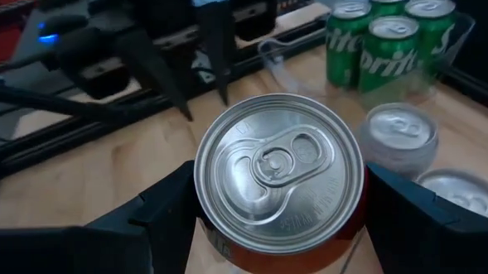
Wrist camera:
**Splitting the photo into two halves along a vertical line through the gripper, is the green can at [350, 18] missing from the right or left part?**
left

**If a photographer sorted just the green can at [350, 18] and the silver-grey soda can at [398, 137] into near and far layers, would the green can at [350, 18] go in the background or the foreground?**
the background

**Would the silver-grey soda can at [398, 137] have a bigger row number than the green can at [350, 18] in an image array where row 0 is the top?**
yes

**If a flash went off at the camera, which object would its light reach first, the silver-grey soda can at [398, 137] or the green can at [350, 18]?**
the silver-grey soda can

